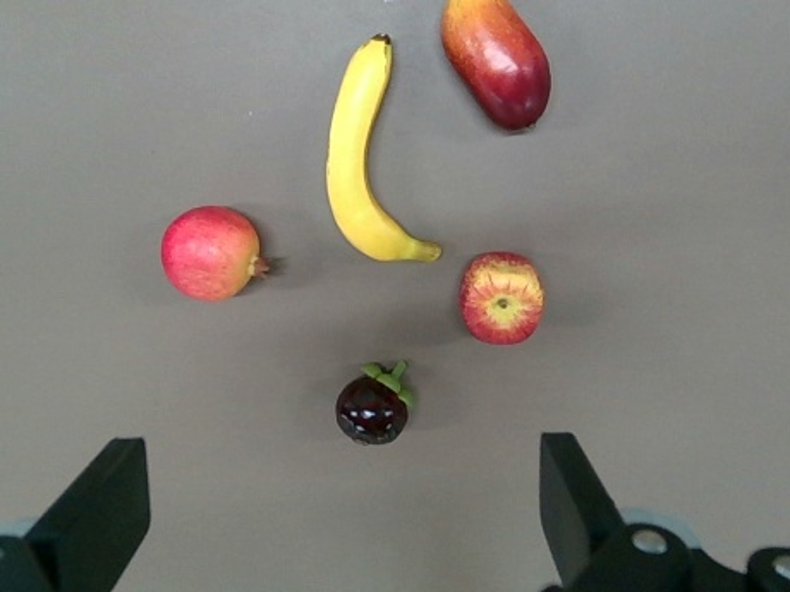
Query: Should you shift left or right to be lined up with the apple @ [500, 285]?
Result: That's right.
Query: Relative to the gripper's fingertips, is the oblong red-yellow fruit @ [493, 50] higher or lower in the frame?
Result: The oblong red-yellow fruit @ [493, 50] is higher in the frame.
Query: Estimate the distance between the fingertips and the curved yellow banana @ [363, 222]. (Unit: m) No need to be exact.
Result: My estimate: 0.38 m.
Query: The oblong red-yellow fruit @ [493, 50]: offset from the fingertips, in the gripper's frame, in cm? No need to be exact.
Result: The gripper should go 9 cm to the right, 14 cm up and 34 cm forward.
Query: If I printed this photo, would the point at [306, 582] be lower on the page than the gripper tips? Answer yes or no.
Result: Yes.
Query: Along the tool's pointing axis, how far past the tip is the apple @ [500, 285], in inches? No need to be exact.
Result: Looks like 14 in.
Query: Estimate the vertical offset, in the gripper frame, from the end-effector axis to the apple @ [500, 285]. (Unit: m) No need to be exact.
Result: The up/down offset of the apple @ [500, 285] from the tool axis, in the gripper frame, is 0.03 m down.
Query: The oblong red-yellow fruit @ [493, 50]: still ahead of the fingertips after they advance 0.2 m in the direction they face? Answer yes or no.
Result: Yes.
